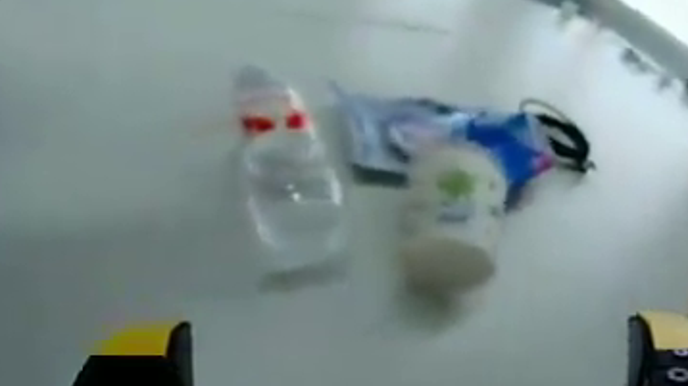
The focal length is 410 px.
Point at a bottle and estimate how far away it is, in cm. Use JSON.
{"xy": [293, 189], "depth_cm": 23.2}
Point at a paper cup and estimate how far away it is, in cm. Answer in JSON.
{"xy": [456, 198], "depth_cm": 24.7}
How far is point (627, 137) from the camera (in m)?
0.629
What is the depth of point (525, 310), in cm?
26.3
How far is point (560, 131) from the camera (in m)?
0.528
